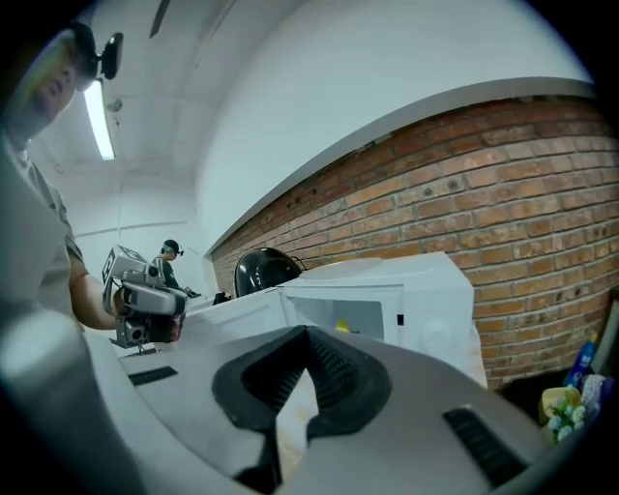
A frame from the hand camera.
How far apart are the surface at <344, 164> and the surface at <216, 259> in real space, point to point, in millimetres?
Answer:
2322 millimetres
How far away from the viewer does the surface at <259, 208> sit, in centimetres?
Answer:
88.3 centimetres
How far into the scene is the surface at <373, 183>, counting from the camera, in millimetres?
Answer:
479 millimetres
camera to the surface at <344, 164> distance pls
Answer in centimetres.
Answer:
53.9 centimetres
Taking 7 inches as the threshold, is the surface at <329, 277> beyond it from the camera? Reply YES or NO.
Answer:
YES
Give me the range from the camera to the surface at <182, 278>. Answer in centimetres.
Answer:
192.4 centimetres
